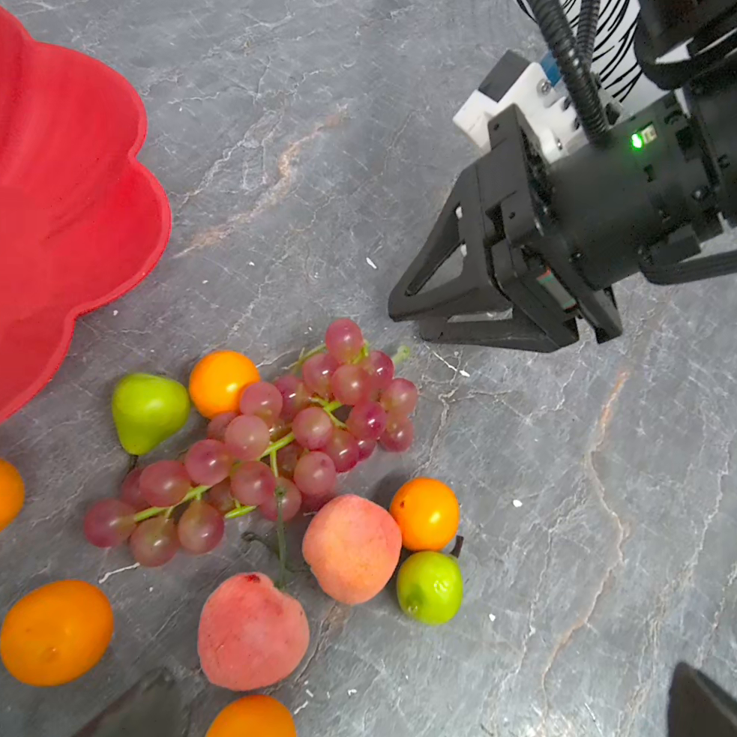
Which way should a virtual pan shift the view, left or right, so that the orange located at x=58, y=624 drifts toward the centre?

left

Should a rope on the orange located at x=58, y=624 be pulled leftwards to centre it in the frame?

no

